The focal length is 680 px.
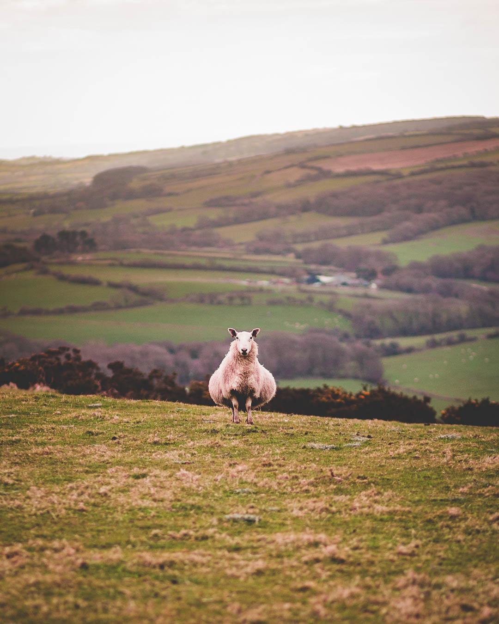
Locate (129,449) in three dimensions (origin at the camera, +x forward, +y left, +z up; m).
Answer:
(16.66, 2.93, -3.35)

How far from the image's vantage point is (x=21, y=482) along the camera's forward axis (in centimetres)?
1364

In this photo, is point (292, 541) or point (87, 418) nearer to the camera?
point (292, 541)

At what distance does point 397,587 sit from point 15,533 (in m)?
6.02

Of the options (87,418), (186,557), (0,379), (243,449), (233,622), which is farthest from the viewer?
(0,379)

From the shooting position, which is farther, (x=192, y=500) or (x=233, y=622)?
(x=192, y=500)

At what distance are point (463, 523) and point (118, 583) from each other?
6.07 m

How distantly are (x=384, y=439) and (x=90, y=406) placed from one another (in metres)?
9.74

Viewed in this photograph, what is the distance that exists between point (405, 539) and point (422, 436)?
10.0 m

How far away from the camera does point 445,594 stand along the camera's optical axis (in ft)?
30.0

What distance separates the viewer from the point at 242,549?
10.6 meters

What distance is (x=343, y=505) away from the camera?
1271 centimetres

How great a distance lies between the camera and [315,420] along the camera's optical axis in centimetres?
2248

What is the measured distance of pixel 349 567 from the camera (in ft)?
32.8

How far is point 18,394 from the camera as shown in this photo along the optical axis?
24.9 meters

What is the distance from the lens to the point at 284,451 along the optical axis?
1683cm

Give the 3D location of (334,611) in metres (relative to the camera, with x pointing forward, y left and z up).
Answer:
(8.65, -1.08, -3.80)

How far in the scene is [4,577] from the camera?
934 centimetres

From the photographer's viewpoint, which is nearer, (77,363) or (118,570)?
(118,570)

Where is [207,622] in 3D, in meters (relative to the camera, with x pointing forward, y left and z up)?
(8.32, 0.51, -3.80)

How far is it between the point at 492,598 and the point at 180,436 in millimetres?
10488

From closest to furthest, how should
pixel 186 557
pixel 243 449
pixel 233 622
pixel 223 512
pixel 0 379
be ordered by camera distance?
pixel 233 622 → pixel 186 557 → pixel 223 512 → pixel 243 449 → pixel 0 379

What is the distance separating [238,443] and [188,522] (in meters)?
5.74
